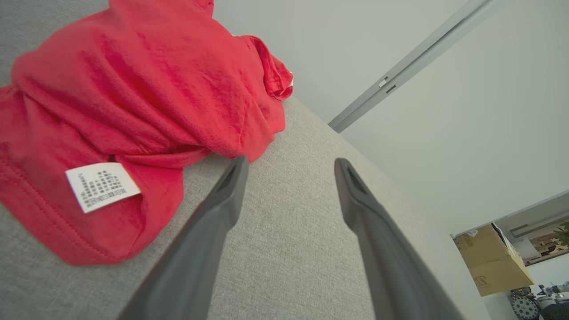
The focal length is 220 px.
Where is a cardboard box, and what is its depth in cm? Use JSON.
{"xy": [493, 259], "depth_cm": 97.2}
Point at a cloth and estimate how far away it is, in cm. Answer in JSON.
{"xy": [133, 98], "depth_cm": 13.0}
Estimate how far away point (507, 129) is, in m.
0.73
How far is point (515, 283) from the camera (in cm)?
98.3
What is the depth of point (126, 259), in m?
0.12
